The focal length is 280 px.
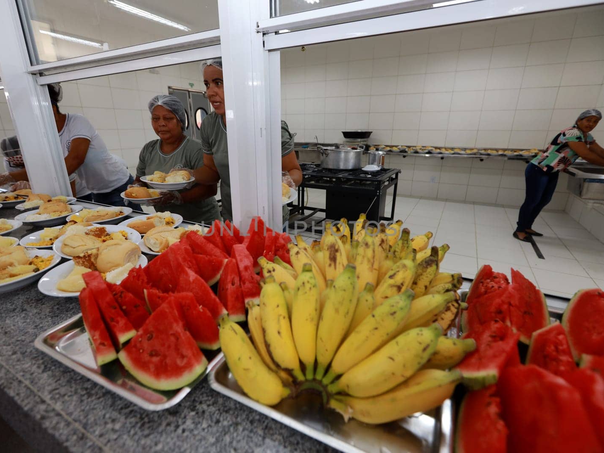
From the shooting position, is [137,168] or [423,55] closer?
[137,168]

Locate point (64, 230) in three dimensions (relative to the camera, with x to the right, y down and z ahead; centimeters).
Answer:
(-118, 2, 137)

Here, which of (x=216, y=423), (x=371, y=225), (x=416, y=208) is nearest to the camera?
(x=216, y=423)

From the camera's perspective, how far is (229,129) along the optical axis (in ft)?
3.71

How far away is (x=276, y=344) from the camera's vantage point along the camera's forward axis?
564 millimetres

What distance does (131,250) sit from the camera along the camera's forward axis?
1.08 meters

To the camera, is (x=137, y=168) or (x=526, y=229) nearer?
(x=137, y=168)

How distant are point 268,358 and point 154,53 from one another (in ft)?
4.58

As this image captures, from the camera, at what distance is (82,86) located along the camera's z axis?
382 cm

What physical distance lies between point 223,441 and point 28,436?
460 millimetres

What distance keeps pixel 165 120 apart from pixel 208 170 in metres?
0.59

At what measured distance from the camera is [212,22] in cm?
110

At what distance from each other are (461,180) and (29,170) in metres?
6.41

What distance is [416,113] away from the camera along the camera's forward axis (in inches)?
227

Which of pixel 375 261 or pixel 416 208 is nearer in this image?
pixel 375 261

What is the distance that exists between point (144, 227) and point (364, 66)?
19.9ft

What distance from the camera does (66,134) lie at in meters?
2.13

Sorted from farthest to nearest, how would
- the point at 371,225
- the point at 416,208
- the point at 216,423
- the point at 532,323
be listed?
the point at 416,208, the point at 371,225, the point at 532,323, the point at 216,423

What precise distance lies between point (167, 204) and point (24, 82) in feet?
3.68

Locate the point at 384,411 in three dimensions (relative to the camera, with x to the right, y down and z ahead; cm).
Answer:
(14, 33, 50)

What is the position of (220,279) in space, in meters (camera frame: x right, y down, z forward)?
(-0.25, 0.16, 0.85)

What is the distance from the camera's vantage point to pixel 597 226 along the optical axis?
394cm

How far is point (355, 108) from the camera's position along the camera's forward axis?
6.25 m
